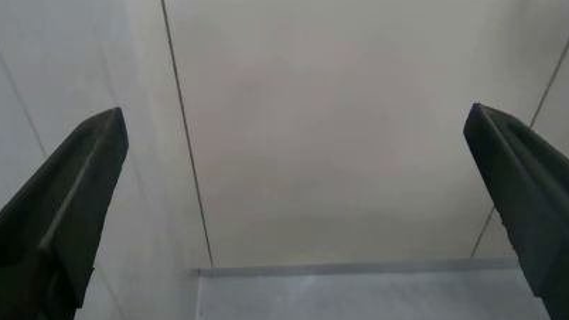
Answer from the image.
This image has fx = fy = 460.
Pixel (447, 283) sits 780 mm from the camera.
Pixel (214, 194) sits 556 mm from the camera.
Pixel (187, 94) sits 443 mm from the camera.
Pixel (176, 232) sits 580 mm from the camera.
